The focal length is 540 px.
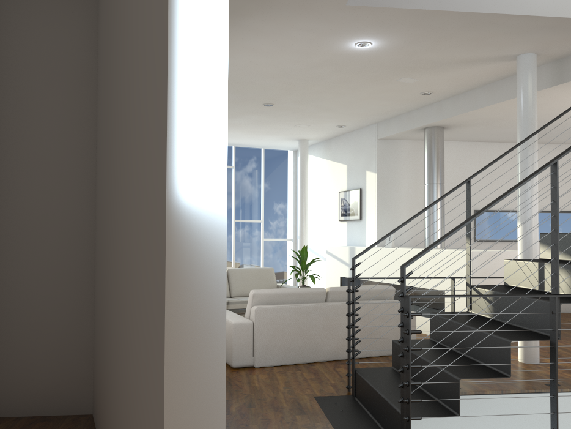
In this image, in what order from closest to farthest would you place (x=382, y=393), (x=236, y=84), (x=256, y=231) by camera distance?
(x=382, y=393)
(x=236, y=84)
(x=256, y=231)

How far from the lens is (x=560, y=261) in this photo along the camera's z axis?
321 cm

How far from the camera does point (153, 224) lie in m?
1.28

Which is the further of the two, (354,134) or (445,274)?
(354,134)

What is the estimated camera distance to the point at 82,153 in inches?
116

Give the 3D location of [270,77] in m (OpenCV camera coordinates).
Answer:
(-0.14, -1.24, 4.91)

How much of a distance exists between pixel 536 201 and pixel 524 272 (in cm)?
122

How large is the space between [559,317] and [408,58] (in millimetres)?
2572

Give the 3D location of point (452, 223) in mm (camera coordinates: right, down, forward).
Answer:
(2134, 110, 6949)

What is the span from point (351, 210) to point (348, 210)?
0.08m

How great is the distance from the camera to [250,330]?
3.97 meters

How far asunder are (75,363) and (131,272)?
160 centimetres

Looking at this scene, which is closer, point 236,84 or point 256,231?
point 236,84

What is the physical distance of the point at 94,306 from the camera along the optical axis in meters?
2.90

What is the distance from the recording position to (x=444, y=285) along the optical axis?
5.19 meters

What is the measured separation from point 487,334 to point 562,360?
2100 millimetres

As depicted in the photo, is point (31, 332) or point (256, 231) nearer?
point (31, 332)

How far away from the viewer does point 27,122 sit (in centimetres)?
292

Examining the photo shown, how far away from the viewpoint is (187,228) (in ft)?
3.79

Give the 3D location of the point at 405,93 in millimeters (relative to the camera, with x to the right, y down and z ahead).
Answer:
(1199, -1208, 5476)

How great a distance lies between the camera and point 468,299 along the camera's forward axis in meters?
3.39

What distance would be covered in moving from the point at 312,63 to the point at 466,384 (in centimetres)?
274

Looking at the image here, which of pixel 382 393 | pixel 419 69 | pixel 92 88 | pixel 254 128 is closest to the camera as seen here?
pixel 382 393
